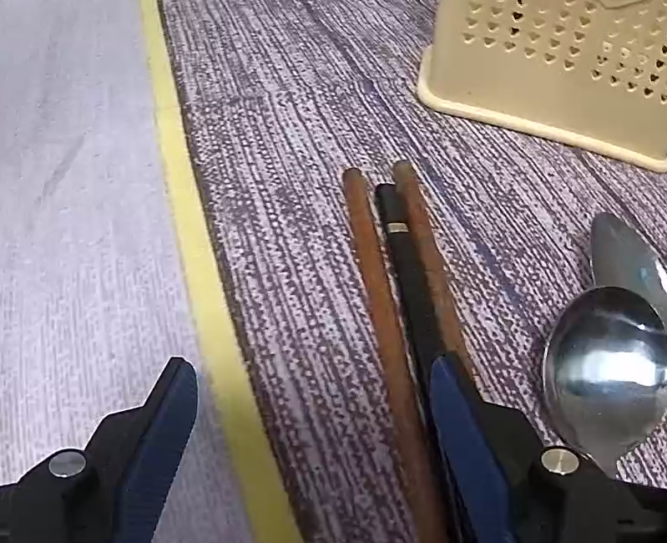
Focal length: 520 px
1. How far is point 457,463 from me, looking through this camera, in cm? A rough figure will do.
about 9 cm
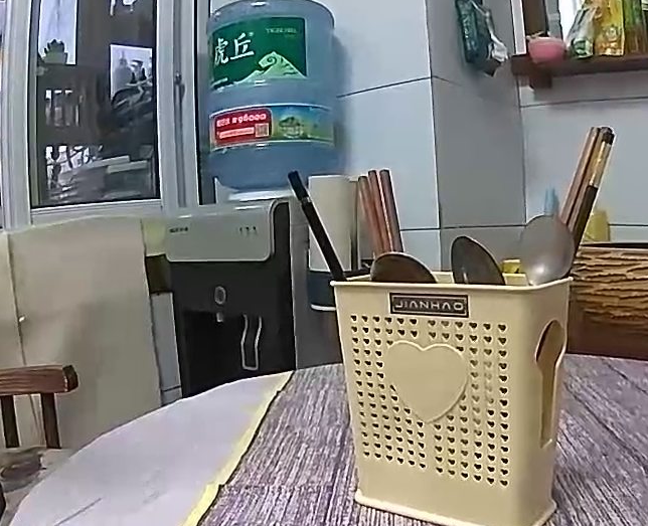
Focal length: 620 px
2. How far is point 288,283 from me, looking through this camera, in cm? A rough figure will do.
about 108 cm
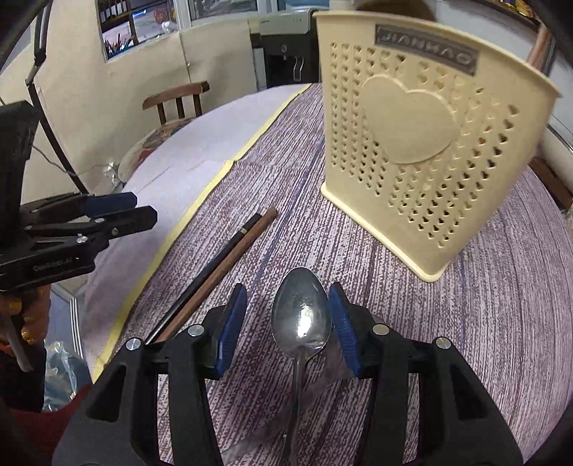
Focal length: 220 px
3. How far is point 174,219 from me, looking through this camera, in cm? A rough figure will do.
about 19 cm
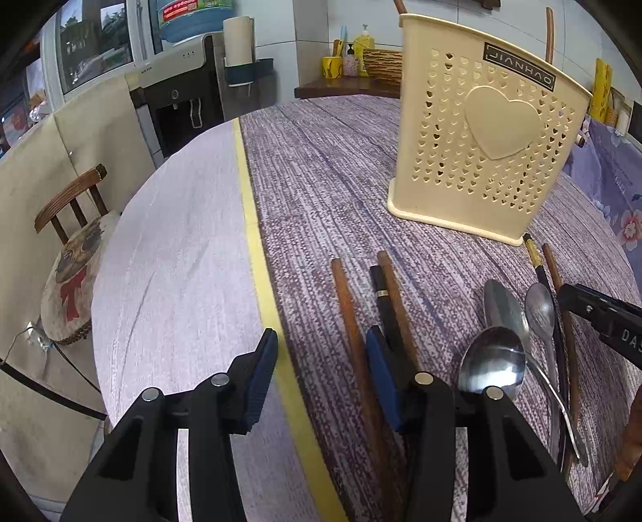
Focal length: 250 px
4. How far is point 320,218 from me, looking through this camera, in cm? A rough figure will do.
about 19 cm
